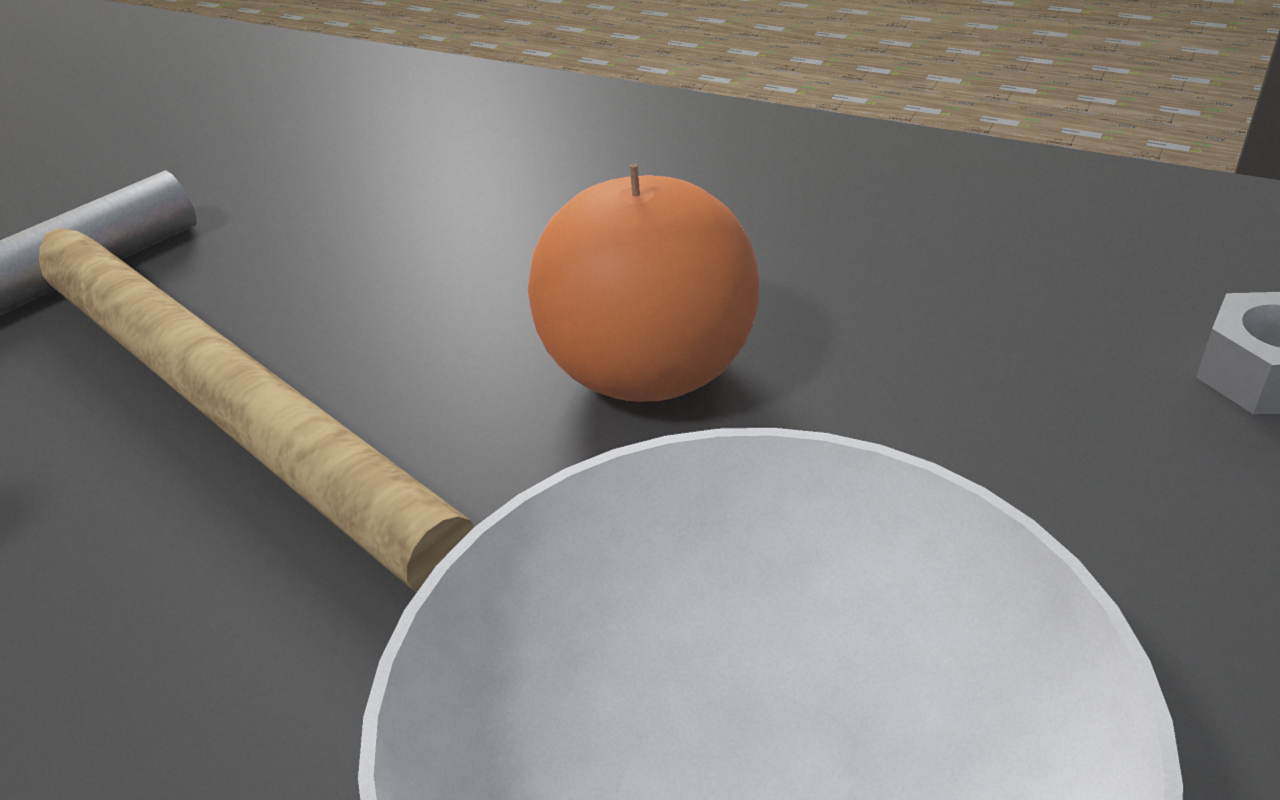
Operator: If I'm looking through this camera, how far away is the spot at pixel x=18, y=222?
A) 14.5 cm
B) 50.2 cm
C) 27.0 cm
Robot: B
Operator: The spot at pixel x=685, y=425 is it farther from camera than the spot at pixel x=1040, y=574?
A) No
B) Yes
Robot: B
Operator: How far does the camera sit from the hammer at x=225, y=373?
A) 35.7 cm
B) 60.2 cm
Robot: A
Operator: How much farther from the camera is the spot at pixel x=801, y=9 than the spot at pixel x=767, y=554?
A) 273.7 cm
B) 479.7 cm
Robot: A
